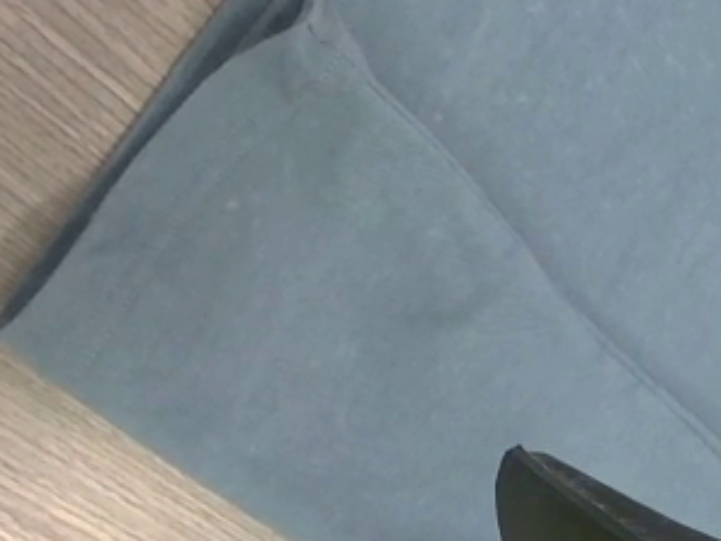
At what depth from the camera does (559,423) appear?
0.33 m

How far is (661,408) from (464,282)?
0.10 metres

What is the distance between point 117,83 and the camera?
244 mm

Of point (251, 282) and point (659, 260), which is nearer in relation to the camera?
point (251, 282)

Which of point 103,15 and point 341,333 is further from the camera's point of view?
point 341,333

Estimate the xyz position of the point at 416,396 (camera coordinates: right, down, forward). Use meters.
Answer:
(0.017, 0.039, 0.297)

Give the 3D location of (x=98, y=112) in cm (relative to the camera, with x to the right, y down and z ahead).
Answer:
(-6.7, -4.0, 24.2)

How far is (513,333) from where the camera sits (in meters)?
0.31

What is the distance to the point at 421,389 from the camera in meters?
0.30

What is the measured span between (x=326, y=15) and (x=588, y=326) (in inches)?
5.36

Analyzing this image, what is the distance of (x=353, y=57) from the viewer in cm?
27.6

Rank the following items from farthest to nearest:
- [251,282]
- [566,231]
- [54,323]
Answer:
[566,231]
[251,282]
[54,323]

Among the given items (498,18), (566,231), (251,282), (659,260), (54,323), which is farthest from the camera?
(659,260)

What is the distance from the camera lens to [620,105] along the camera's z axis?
326mm

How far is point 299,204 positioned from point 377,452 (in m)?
0.08

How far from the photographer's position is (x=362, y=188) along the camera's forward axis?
28.1cm

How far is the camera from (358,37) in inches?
10.88

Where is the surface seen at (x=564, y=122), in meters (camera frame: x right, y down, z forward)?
(0.063, -0.046, 0.315)

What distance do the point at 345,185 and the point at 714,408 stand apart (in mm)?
174

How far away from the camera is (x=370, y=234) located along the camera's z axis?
0.933ft

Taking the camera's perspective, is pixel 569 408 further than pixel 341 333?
Yes

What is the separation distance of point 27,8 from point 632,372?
22.8 centimetres

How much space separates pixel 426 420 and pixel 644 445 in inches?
3.61
